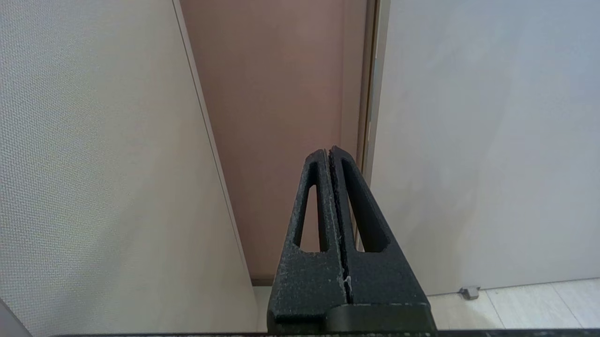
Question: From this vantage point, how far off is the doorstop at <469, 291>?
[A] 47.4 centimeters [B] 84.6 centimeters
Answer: [B]

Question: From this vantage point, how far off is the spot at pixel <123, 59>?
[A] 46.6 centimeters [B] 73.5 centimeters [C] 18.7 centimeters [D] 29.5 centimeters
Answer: [D]

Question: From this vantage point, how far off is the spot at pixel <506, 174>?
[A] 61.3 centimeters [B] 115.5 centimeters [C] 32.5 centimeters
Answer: [A]

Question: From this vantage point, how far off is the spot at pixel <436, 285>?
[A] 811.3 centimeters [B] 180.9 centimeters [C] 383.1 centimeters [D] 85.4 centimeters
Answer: [D]

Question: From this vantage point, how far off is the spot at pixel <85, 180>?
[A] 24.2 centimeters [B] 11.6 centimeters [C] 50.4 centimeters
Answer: [A]

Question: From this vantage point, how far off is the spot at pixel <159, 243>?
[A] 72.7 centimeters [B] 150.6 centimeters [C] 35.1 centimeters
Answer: [C]

